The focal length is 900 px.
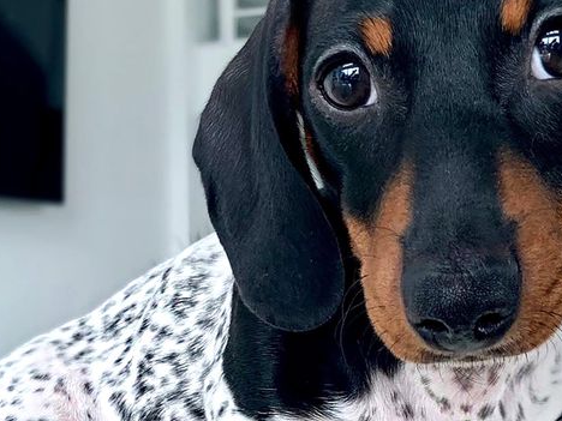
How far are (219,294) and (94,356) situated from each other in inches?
8.0

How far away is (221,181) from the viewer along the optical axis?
0.80 meters

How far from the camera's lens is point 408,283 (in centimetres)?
60

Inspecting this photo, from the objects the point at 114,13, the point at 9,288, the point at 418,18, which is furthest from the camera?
the point at 114,13

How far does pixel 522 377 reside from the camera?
81cm

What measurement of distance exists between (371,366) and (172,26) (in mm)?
3218

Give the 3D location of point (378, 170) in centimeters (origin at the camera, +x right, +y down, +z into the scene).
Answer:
(8, -3, 69)

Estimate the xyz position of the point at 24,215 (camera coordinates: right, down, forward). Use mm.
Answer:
(-858, 16, 3055)

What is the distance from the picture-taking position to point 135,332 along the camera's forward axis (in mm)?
1073

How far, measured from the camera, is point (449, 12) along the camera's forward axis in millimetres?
664

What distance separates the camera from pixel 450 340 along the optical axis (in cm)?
60

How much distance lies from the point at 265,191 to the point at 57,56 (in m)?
2.51

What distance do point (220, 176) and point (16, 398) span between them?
1.47 ft

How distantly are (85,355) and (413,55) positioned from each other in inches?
25.3

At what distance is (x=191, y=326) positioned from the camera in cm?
102

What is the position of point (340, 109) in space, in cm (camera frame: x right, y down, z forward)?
(5, -8, 71)

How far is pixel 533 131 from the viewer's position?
0.66 metres

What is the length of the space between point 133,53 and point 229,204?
297 cm

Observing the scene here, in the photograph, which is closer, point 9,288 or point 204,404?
point 204,404

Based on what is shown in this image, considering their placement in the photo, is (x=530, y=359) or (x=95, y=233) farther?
(x=95, y=233)

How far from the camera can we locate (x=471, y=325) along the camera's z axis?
22.9 inches

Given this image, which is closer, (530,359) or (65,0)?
(530,359)

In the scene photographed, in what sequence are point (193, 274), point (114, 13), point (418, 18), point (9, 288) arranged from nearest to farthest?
point (418, 18) < point (193, 274) < point (9, 288) < point (114, 13)
